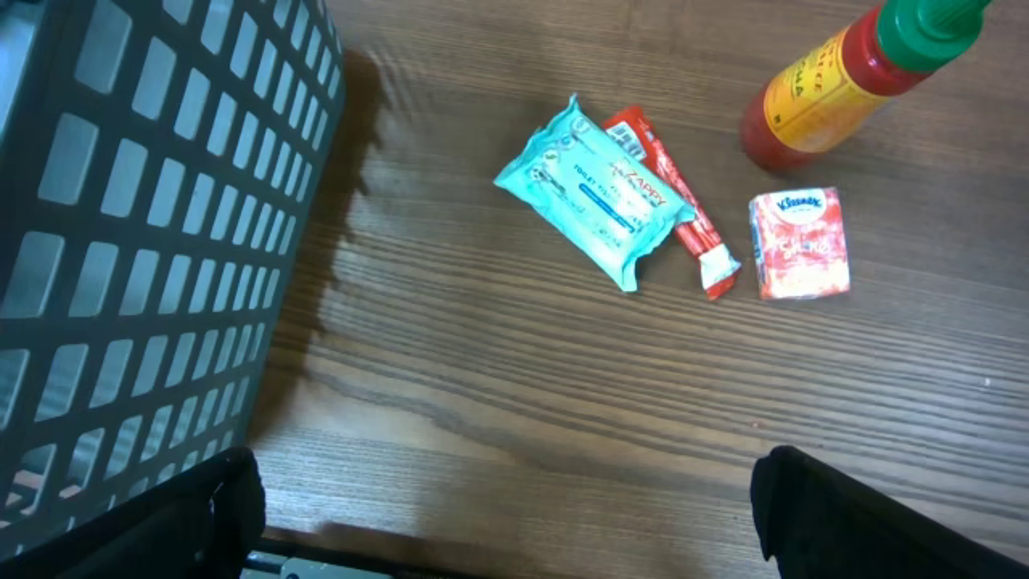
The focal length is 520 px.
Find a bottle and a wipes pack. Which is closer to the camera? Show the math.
Bottle: at (809, 110), depth: about 30.3 cm
Wipes pack: at (573, 176), depth: about 35.9 cm
Comparison: 30.3 < 35.9
Answer: bottle
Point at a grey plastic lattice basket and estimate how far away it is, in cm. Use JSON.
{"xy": [169, 119], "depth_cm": 19.2}
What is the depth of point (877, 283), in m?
0.381
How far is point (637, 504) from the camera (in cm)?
37.7
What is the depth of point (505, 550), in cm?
37.8
